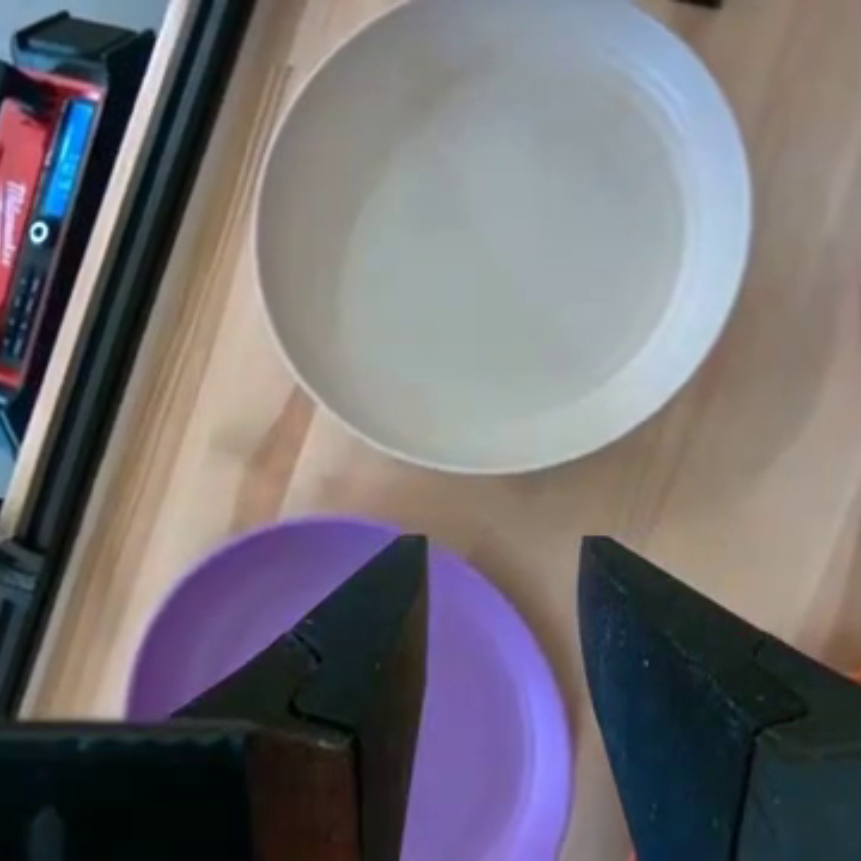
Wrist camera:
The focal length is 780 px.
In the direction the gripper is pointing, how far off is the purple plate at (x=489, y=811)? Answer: Approximately 6.1in.
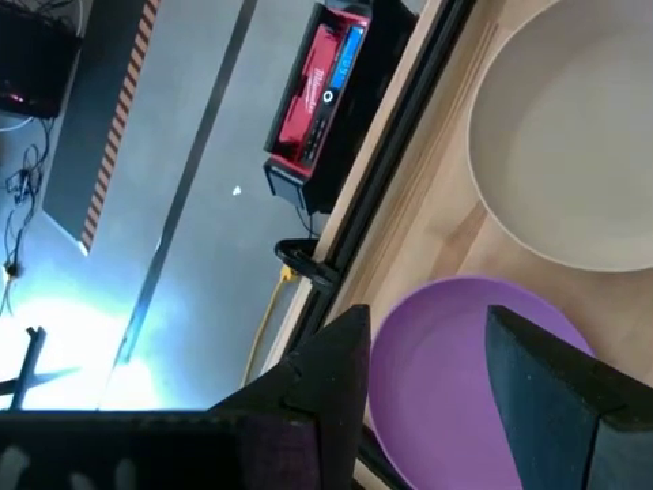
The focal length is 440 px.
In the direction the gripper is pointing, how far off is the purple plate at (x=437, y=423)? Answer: Approximately 8.3in.
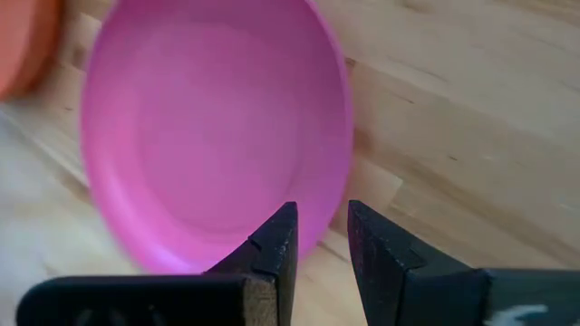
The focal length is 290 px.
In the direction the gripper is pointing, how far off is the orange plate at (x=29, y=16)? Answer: Approximately 5.8in.
